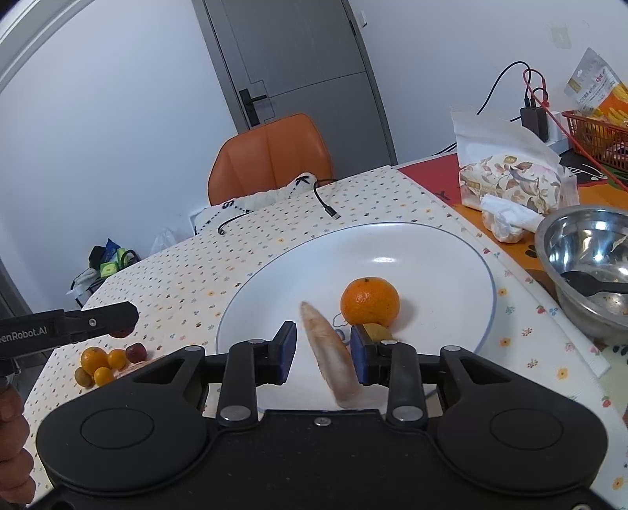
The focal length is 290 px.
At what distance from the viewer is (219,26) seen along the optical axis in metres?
1.222

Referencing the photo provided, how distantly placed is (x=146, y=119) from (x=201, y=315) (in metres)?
1.707

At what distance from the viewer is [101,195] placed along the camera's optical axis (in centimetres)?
153.3

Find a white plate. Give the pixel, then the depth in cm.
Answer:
[431, 251], 23.6 cm

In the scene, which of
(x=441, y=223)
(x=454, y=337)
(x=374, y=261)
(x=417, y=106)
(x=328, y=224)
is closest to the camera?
(x=454, y=337)

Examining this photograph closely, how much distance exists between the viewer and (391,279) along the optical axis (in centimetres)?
25.1

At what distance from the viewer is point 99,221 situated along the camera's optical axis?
1.603 metres

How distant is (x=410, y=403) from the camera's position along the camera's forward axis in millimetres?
60

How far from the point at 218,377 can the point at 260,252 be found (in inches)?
12.63

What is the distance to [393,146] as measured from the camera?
1.734 m

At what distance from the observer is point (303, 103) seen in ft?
5.072

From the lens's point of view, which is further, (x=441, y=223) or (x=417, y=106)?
(x=417, y=106)

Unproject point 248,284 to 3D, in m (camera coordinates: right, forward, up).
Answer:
(-0.068, 0.261, -0.023)

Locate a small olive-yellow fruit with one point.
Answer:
[377,332]

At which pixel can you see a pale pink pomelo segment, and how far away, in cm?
(329, 353), 12.9 cm

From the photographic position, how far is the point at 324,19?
1308 mm

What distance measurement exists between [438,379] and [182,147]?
1.845 metres

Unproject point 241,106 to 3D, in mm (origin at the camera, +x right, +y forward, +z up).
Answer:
(-468, 1489, 884)

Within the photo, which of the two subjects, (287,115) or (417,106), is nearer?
(417,106)

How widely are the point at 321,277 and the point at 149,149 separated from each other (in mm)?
1761
